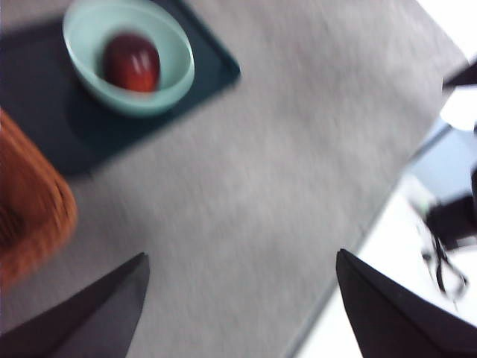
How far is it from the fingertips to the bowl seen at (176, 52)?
325 mm
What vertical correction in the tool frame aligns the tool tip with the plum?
up: 61 mm
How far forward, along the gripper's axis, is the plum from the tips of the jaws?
252 mm
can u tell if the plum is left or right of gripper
left
